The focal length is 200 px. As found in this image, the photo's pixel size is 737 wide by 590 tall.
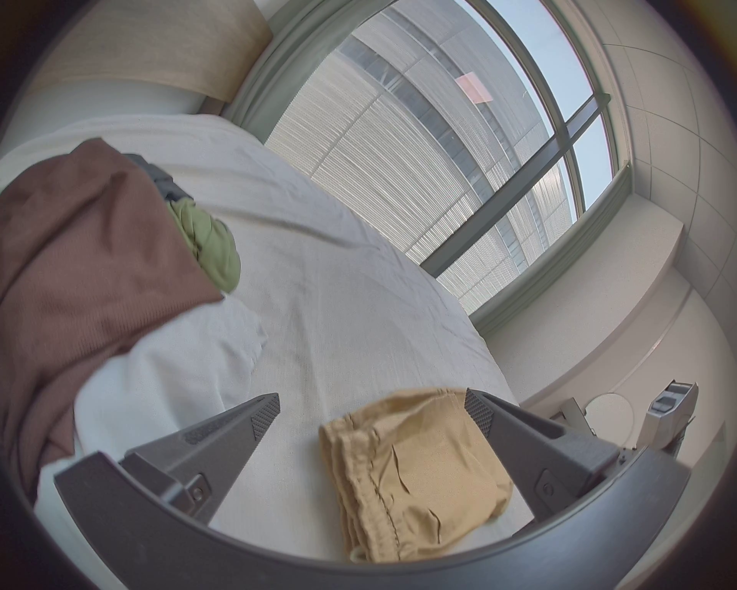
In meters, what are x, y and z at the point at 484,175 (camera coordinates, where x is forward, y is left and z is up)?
(1.107, -0.797, 0.822)

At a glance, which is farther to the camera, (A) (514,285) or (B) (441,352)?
(A) (514,285)

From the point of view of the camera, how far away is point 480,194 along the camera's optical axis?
1.200 meters

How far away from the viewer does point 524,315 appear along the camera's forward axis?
1.685 meters

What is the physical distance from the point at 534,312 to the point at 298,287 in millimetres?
2216

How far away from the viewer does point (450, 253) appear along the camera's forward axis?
137.3cm

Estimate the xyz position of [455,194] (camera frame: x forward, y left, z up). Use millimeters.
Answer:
(1184, -590, 679)

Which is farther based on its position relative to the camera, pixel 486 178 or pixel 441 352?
pixel 486 178

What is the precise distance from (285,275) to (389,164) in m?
1.044

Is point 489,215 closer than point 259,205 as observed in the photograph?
No

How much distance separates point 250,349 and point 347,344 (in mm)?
149

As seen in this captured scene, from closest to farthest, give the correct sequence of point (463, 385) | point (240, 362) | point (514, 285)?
point (240, 362) < point (463, 385) < point (514, 285)

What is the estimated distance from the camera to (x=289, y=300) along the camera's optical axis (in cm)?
26.2

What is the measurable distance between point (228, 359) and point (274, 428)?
73 mm

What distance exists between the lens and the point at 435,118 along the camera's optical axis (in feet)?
2.840

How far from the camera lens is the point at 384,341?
0.358 metres

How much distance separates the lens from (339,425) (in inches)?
5.81

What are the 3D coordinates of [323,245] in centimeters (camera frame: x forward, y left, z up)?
(44.2, 10.1, 11.7)

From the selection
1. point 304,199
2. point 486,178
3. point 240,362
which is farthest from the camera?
point 486,178

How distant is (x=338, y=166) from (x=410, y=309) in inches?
35.00

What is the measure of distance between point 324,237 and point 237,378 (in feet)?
1.306

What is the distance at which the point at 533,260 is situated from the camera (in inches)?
60.79

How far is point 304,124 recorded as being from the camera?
790 millimetres
